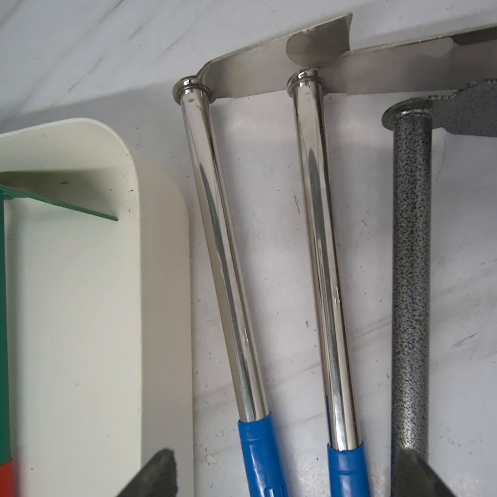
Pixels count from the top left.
**how much further forward from fingertips to the blue grip located at (x=258, y=436)
Tell me briefly.**
Estimated 9.9 cm.

**how far is the blue grip located at (x=258, y=436) off the gripper centerline, left or right? Tell me briefly.**
Maybe 2.1 cm left.

